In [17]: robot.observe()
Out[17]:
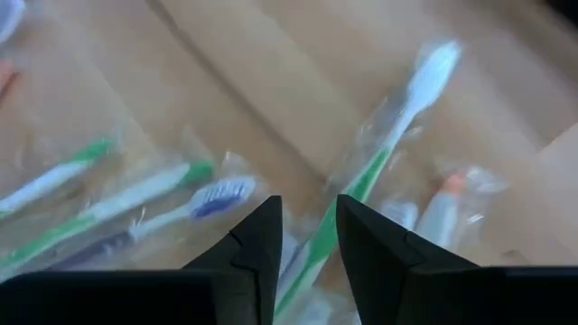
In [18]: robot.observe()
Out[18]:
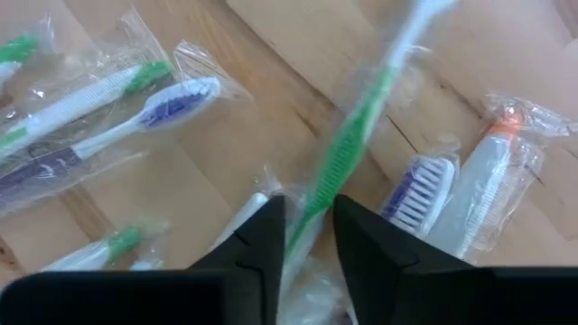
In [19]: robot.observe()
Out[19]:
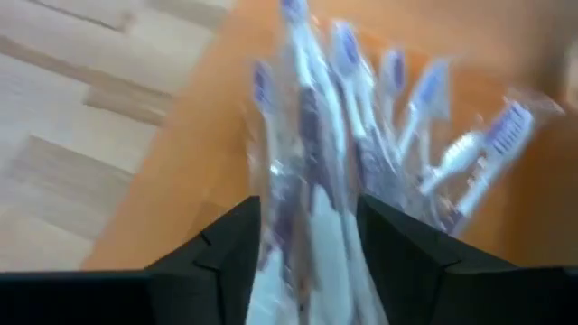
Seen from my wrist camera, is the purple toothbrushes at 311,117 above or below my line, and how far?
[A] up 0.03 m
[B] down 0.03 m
A
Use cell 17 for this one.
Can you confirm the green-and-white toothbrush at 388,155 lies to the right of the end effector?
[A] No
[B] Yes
B
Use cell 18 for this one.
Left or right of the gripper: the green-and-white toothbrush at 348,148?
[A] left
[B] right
B
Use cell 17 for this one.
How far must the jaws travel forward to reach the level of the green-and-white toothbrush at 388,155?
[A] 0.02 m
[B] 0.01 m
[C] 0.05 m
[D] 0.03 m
D
